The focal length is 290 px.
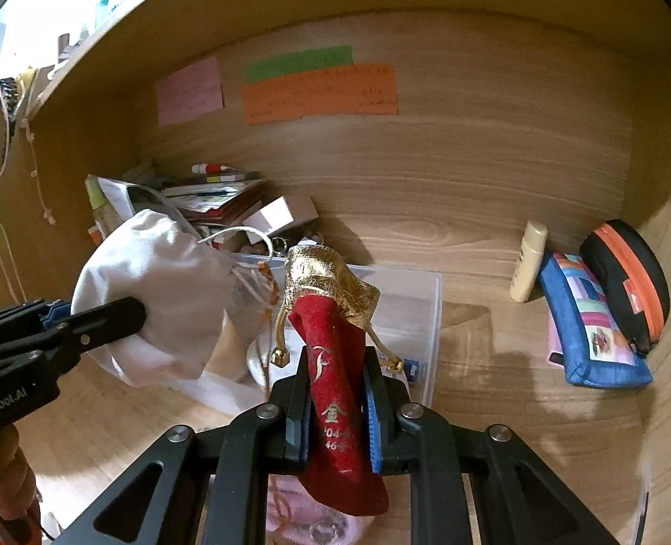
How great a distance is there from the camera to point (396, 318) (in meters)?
0.299

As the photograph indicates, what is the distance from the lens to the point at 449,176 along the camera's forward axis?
0.313 m

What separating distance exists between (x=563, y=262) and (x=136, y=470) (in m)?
0.383

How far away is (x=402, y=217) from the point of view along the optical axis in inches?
14.29

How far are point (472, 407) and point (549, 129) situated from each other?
31.0 centimetres

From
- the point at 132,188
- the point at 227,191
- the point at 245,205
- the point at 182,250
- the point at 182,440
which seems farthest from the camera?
the point at 245,205

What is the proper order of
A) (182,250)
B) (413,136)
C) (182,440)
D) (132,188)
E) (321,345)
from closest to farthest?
(182,440) < (321,345) < (182,250) < (132,188) < (413,136)

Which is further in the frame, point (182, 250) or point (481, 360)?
point (481, 360)

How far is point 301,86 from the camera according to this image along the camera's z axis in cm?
30.2

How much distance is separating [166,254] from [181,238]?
0.041 ft

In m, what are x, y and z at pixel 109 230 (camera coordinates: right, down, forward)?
(-0.309, -0.061, 0.305)

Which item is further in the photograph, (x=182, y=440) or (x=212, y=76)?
(x=212, y=76)

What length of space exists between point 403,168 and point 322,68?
6.30 inches

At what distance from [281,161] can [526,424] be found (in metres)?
0.414

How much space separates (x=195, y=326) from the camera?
0.459 feet

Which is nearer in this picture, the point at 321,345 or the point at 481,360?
the point at 321,345

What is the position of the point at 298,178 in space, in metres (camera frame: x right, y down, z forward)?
(-0.050, -0.128, 0.377)

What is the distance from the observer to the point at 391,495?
0.162 metres

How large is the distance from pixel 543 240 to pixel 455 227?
11.7 centimetres

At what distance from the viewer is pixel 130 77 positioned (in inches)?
12.84

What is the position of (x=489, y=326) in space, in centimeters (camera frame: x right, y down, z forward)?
(17.5, 6.0, 29.1)

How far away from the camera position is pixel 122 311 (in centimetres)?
11.0

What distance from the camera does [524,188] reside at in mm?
285
